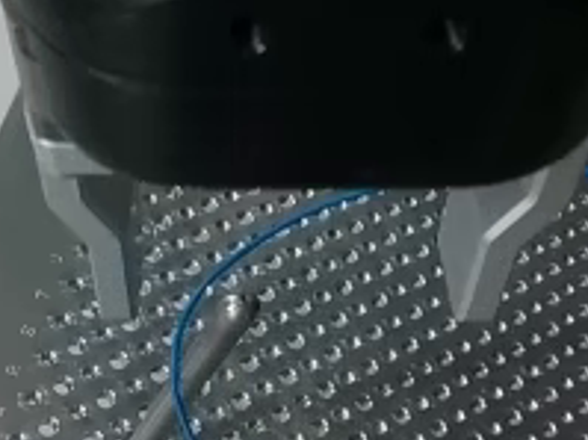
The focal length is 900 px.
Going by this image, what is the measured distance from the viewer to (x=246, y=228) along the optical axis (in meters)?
0.466

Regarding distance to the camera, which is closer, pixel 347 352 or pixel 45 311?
pixel 45 311

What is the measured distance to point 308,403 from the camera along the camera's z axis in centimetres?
42.8

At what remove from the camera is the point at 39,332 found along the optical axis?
398mm

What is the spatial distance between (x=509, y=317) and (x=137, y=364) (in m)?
0.210

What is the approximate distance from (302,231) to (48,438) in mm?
174

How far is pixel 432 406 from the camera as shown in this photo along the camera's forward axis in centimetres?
45.1

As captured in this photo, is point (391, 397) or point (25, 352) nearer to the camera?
point (25, 352)

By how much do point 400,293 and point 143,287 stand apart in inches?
5.51

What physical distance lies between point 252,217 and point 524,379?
6.55 inches

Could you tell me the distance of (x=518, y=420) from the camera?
1.531ft

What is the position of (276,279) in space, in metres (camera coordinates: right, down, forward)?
(-0.009, 0.030, 0.456)

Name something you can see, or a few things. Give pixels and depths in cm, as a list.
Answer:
- thin metal post [190,379]: 30.3 cm

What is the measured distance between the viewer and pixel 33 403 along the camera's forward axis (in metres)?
0.381

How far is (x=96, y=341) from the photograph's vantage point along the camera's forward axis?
1.329 ft

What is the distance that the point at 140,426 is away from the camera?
356 mm

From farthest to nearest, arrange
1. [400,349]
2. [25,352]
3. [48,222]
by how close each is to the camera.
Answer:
[400,349]
[48,222]
[25,352]

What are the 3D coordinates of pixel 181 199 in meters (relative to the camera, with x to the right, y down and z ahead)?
(-0.058, -0.011, 0.462)
